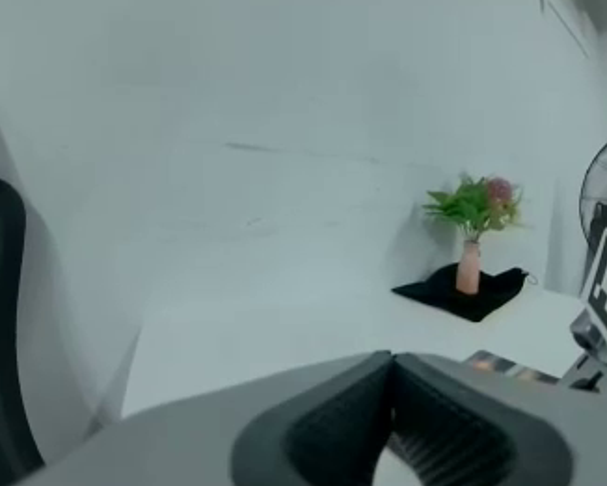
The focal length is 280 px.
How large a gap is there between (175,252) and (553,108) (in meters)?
1.632

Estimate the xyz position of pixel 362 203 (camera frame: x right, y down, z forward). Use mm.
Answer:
(126, -86, 608)

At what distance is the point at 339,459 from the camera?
80 millimetres

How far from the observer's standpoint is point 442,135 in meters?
0.662

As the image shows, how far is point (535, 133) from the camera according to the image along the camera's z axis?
33.91 inches

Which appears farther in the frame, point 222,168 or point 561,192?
point 561,192

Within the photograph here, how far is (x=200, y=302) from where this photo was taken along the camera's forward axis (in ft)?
1.720

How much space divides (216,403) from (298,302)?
0.518 meters

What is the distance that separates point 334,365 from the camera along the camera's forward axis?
100 millimetres

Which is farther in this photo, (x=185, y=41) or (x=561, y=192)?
(x=561, y=192)

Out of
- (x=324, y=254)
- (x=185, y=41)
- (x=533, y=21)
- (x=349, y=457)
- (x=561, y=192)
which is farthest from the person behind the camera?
(x=561, y=192)

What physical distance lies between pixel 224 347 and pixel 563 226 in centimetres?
166.9

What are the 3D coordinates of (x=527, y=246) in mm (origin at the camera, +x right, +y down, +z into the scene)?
(942, 37, 944)

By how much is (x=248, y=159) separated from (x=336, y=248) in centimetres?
25.1

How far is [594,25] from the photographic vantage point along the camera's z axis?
1157 millimetres

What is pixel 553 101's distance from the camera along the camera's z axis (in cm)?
90.7

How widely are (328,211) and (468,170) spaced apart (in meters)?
0.481

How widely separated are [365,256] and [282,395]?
22.47 inches

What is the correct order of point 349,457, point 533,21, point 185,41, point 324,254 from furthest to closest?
point 533,21
point 324,254
point 185,41
point 349,457

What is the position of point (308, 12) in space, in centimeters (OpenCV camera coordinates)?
(-2.2, -47.2, 48.6)

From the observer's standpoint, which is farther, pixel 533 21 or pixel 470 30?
pixel 533 21

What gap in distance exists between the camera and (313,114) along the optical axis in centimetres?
53.5

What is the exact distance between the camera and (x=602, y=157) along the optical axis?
0.802 meters
